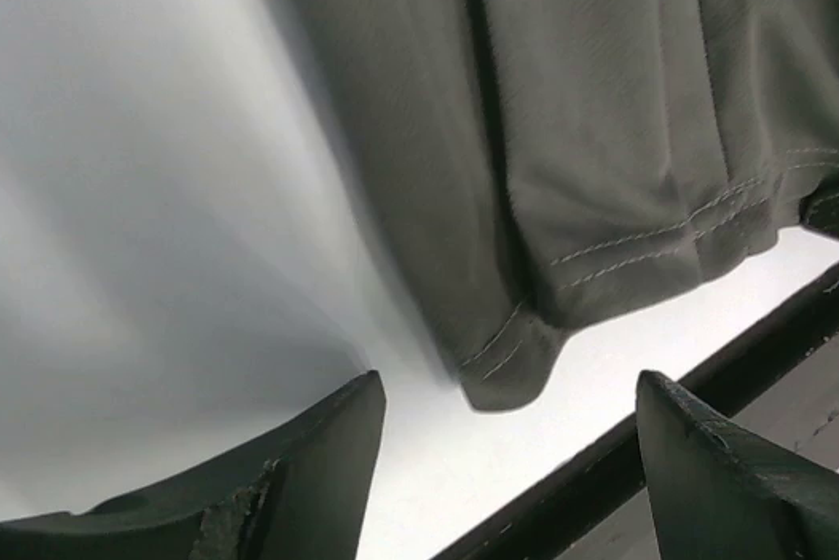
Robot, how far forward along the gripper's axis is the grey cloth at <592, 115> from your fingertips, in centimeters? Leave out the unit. 3.7
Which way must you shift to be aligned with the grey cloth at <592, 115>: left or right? right
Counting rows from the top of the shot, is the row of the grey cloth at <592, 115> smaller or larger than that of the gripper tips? smaller
